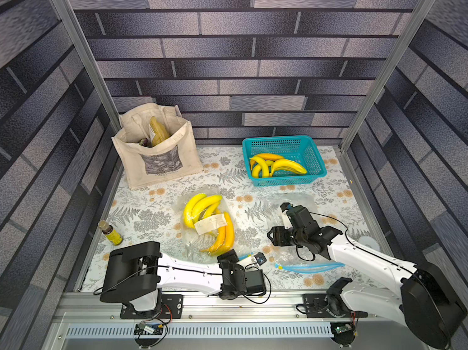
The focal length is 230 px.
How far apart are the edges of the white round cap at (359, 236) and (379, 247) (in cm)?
7.3
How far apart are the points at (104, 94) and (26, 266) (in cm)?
70.1
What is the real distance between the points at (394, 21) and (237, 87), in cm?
61.1
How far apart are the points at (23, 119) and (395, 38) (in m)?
1.263
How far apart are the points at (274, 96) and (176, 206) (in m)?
0.661
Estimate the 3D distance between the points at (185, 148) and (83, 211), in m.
0.473
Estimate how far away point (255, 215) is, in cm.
97.5
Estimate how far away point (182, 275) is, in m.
0.477
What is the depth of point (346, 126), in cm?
117.4
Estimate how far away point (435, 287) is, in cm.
45.2
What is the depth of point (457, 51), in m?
0.650
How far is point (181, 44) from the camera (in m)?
0.869
